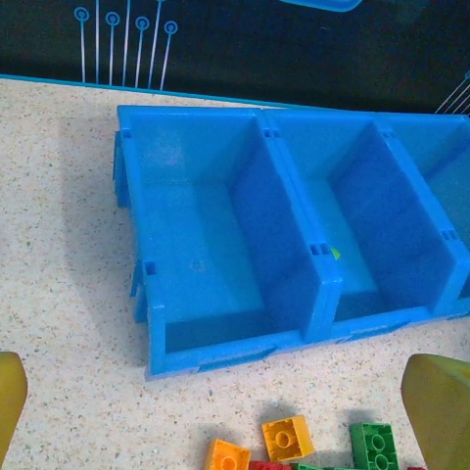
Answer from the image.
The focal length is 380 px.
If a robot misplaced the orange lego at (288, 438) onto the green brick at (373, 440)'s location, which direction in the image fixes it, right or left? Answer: left
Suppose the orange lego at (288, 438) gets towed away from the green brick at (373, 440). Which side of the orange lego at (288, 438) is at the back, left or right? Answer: right
